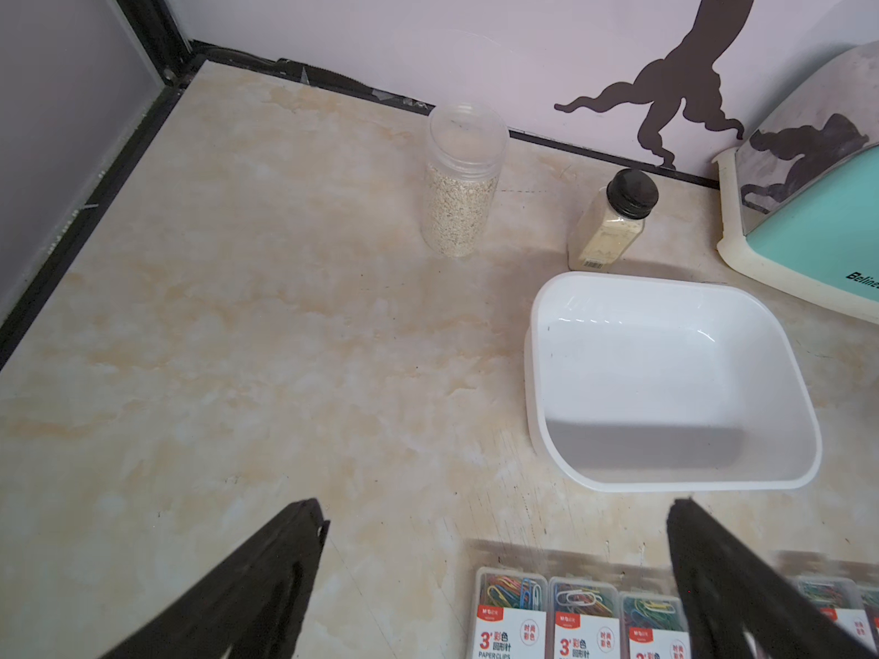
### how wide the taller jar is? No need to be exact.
6 centimetres

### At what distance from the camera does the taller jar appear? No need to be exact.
29 centimetres

